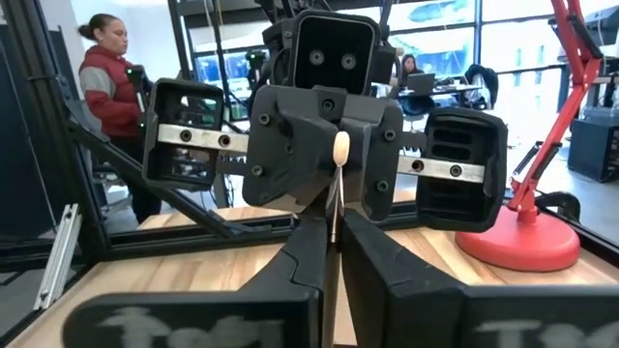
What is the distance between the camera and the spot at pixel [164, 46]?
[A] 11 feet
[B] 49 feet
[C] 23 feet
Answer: A
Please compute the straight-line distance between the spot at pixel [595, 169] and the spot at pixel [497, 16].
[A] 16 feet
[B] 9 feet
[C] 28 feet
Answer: B
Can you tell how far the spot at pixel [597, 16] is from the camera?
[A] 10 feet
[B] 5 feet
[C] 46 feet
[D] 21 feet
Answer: A
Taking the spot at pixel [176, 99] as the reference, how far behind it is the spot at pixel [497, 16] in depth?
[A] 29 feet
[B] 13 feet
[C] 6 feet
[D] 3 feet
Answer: B
